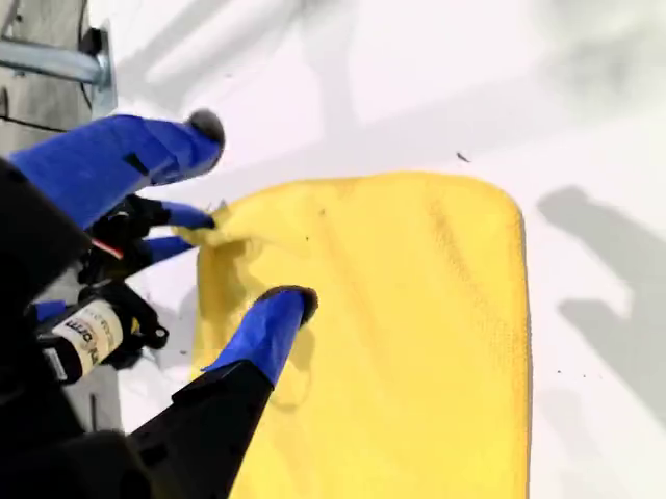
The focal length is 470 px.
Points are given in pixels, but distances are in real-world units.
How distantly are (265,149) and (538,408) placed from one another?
22.9 centimetres

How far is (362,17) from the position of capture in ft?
0.855

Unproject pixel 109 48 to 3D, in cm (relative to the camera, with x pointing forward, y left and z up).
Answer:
(48.4, 23.3, 20.6)

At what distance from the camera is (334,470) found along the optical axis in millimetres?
314

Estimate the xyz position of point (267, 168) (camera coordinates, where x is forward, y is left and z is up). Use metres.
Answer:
(0.327, 0.048, 0.056)

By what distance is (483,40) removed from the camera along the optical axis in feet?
0.705

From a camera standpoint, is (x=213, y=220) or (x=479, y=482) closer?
(x=479, y=482)

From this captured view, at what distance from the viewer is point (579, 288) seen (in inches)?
7.79

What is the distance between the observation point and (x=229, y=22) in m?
0.342

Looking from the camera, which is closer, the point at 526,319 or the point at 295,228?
the point at 526,319

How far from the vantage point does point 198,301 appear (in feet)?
1.342

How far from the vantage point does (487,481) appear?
234mm

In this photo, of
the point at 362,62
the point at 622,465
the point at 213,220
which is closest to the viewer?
the point at 622,465

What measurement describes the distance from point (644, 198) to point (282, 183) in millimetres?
209

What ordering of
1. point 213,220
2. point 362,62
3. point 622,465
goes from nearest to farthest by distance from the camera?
point 622,465 < point 362,62 < point 213,220

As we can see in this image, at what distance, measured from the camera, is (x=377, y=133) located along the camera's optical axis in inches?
10.24

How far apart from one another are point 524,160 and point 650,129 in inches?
1.87

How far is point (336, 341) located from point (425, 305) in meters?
0.072

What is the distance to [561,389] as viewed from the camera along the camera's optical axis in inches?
8.15

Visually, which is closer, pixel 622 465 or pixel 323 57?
pixel 622 465

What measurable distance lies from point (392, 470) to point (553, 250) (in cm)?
16.1

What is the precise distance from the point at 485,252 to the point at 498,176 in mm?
36

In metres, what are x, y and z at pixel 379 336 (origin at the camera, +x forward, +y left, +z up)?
(0.272, -0.024, -0.051)
